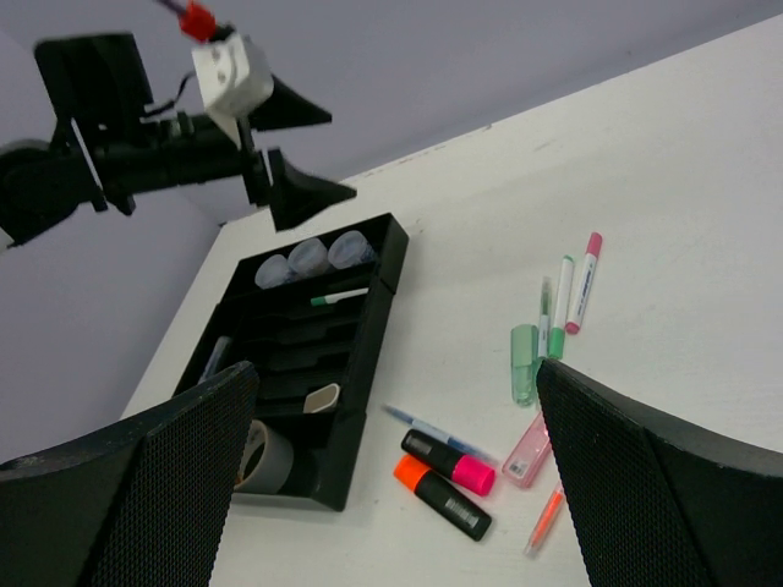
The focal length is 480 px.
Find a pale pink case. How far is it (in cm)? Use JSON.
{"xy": [529, 450], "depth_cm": 41.0}
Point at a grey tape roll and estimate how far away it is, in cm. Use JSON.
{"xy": [263, 455], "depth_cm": 52.7}
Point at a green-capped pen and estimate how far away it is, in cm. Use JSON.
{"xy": [343, 296], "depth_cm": 66.7}
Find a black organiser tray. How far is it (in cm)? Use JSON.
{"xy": [373, 321], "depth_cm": 58.3}
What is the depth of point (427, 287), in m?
0.61
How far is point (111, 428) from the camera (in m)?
0.09
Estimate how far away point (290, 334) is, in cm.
69.6
